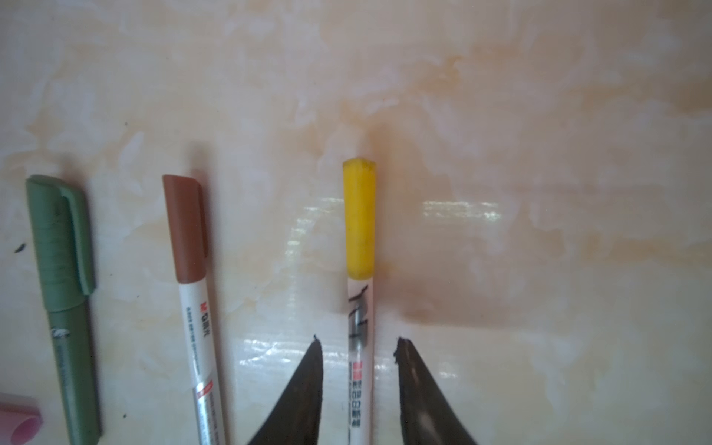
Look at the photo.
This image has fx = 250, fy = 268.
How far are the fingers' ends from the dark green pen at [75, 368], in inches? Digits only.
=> 5.7
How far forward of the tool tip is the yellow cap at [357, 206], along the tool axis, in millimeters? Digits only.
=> 20
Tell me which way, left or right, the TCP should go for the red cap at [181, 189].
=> left
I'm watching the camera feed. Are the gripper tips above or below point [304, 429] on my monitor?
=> Above.
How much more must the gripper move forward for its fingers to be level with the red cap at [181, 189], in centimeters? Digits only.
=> 3.1
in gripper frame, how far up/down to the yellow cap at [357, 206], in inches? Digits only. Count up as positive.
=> 1.9
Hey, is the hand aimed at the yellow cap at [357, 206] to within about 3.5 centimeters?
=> No.
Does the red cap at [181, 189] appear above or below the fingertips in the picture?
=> Above.
